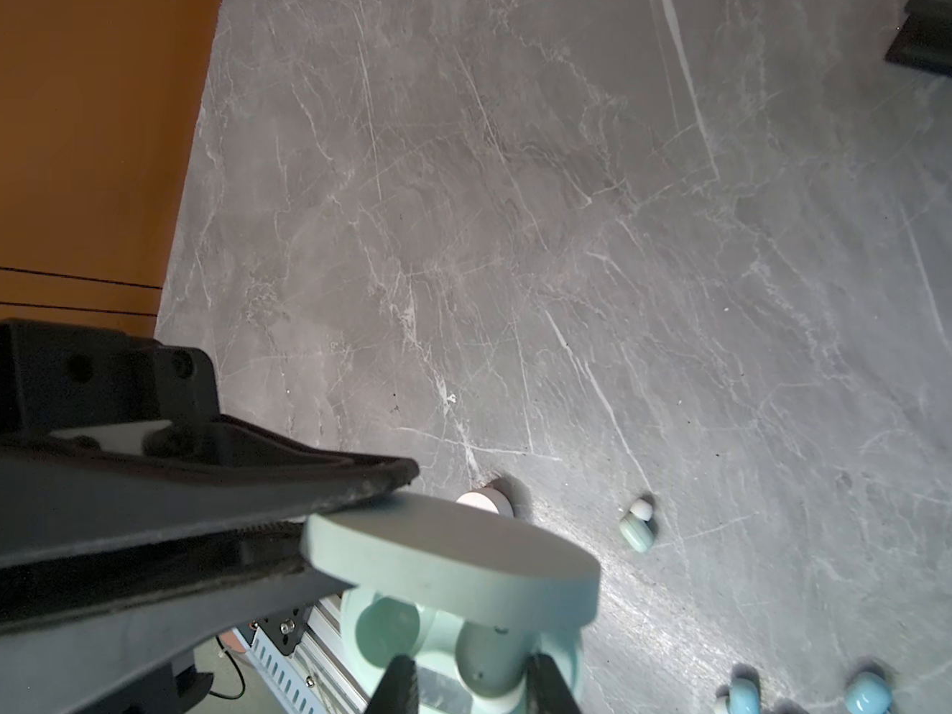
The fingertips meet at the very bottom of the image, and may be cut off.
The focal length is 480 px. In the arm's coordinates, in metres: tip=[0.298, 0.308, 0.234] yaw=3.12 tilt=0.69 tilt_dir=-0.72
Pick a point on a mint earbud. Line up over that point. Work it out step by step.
Mint earbud: pixel (491, 658)
Going straight down, the gripper lands at: (500, 643)
Error right in the picture: about -0.003 m
Error up in the picture: about -0.003 m
Picture right, in the arm's axes = (cos(yaw), sin(yaw)) = (cos(3.12), sin(3.12)) = (-1.000, 0.022)
Picture up, in the arm's axes = (-sin(yaw), cos(yaw)) = (-0.022, -1.000)
Move = error right * picture right + error up * picture up = -0.003 * (-1.000, 0.022) + (-0.003) * (-0.022, -1.000) = (0.003, 0.003) m
Target = tip + move = (0.298, 0.308) + (0.003, 0.003) = (0.301, 0.311) m
Length of the move = sqrt(0.003^2 + 0.003^2) = 0.004 m
Lined up before moving (within 0.02 m)? 0.004 < 0.02, so yes
